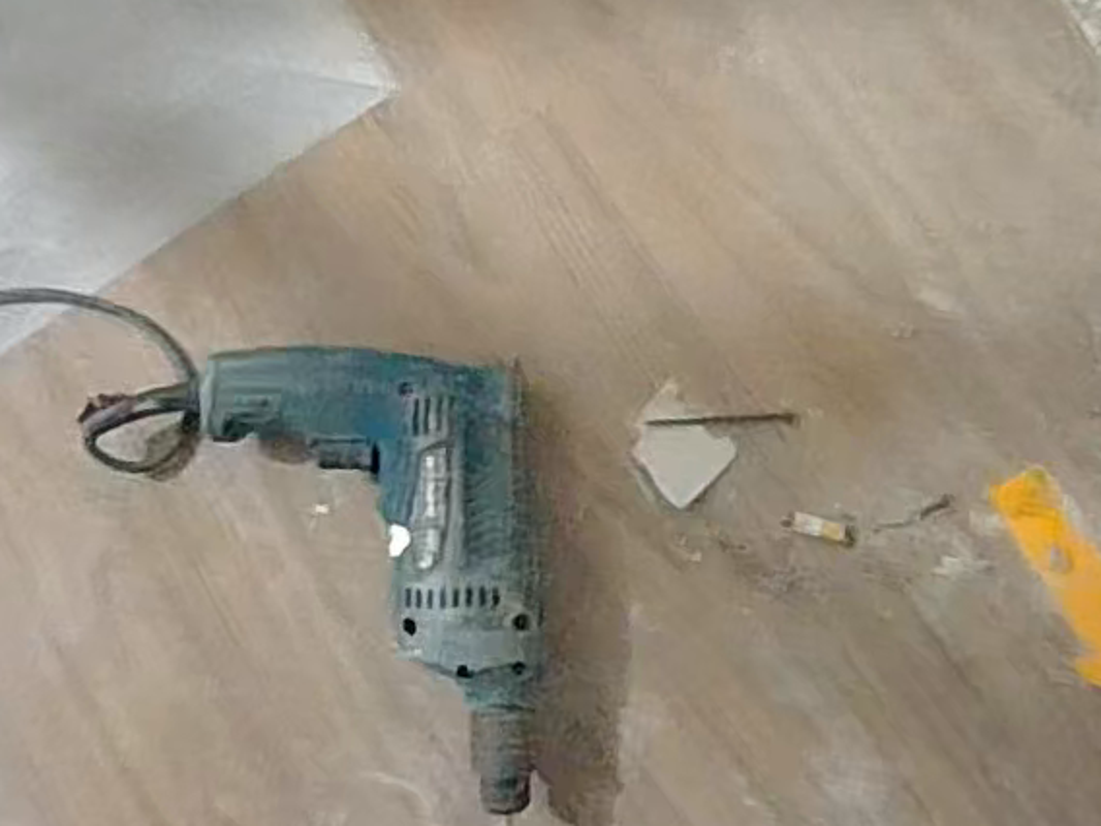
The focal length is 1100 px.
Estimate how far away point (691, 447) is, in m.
0.551
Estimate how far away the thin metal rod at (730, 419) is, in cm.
55.3
